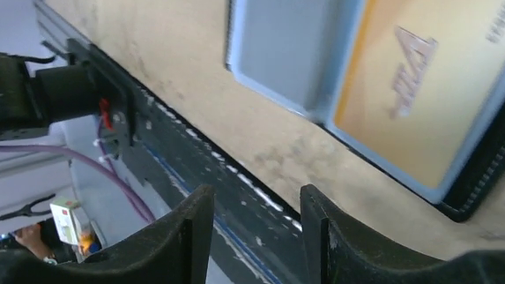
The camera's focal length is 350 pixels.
(1) Looking at the gripper, is the gold credit card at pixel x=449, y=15 off to its left or its right?
Solution: right
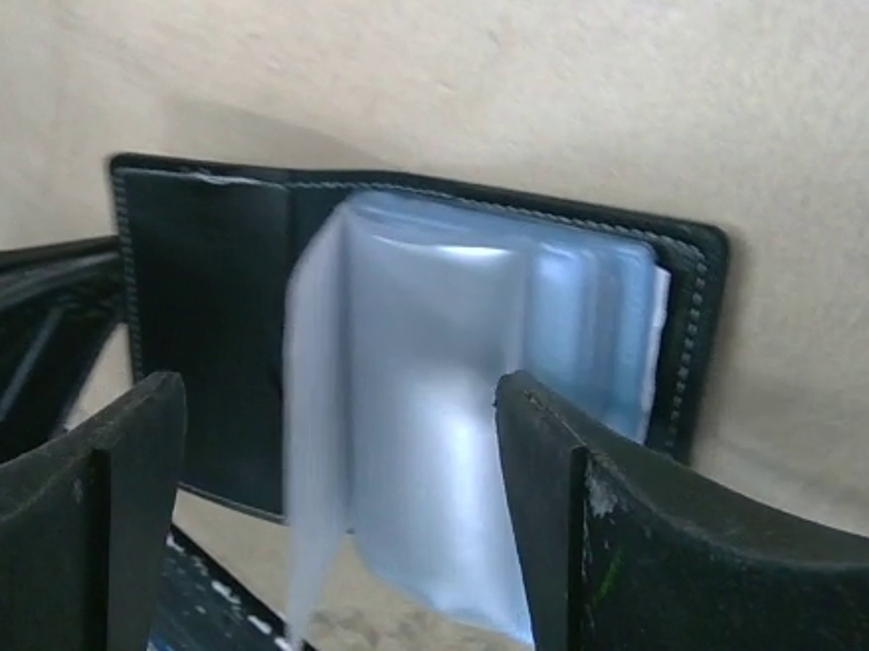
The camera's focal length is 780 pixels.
(2) Looking at the gripper, is the black card holder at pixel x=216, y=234 off to its left or its right?
Solution: left
